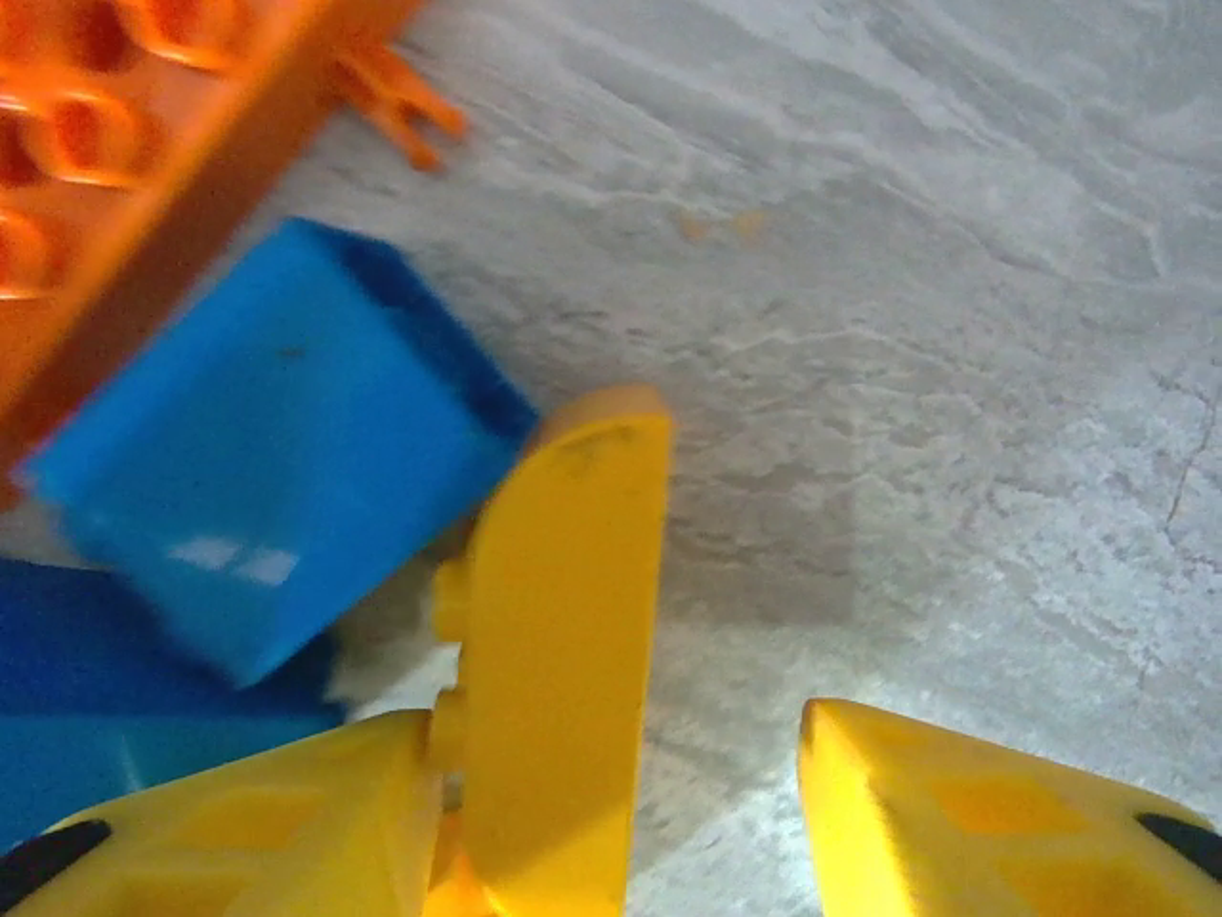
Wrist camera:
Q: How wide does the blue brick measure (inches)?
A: 1.3 inches
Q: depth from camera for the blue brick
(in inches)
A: 2.8 inches
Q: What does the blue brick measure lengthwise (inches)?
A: 1.9 inches
